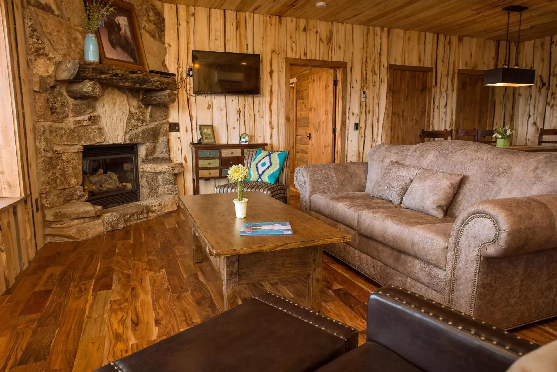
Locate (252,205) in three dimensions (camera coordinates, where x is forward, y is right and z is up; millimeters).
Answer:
(2684, -185, -137)

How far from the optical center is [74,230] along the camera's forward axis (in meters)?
3.54

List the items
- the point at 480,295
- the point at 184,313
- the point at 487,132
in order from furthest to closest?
the point at 487,132
the point at 184,313
the point at 480,295

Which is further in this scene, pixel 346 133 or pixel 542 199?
pixel 346 133

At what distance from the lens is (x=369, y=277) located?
259cm

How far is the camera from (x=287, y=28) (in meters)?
5.38

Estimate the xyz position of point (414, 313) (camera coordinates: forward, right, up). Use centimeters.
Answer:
(103, 37, -35)

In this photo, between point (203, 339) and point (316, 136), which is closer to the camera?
point (203, 339)

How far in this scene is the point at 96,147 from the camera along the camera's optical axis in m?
4.11

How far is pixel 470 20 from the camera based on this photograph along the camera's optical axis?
549cm

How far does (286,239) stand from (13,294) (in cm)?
184

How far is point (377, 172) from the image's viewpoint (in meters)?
3.42

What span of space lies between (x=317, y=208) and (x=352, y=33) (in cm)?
363

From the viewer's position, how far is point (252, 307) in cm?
131

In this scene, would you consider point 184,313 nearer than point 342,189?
Yes

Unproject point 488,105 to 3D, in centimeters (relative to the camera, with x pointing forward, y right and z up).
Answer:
(689, 384, 146)

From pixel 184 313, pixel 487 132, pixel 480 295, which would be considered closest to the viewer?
pixel 480 295

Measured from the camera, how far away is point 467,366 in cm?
91

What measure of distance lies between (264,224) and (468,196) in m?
1.37

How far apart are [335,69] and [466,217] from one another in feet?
15.0

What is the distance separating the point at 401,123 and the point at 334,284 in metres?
4.44

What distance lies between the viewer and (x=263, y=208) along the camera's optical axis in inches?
101

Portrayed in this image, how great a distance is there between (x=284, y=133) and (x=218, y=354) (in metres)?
4.71
